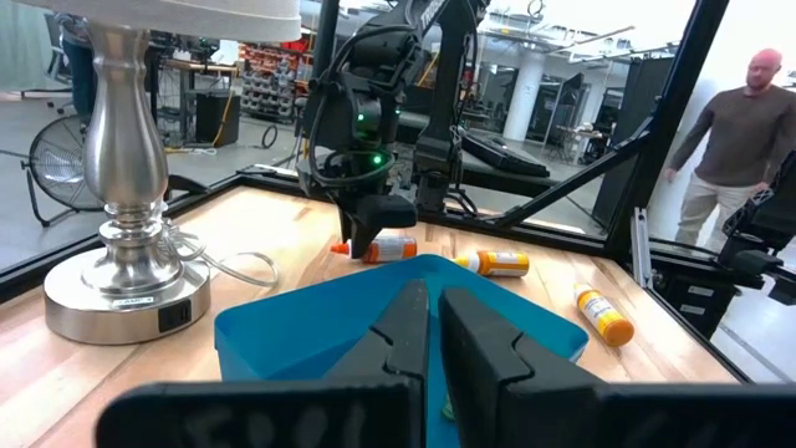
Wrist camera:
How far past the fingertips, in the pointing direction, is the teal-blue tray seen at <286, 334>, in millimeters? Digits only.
186

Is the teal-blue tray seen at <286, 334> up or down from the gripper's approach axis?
down

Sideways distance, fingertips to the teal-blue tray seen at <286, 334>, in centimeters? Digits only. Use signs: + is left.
10.6

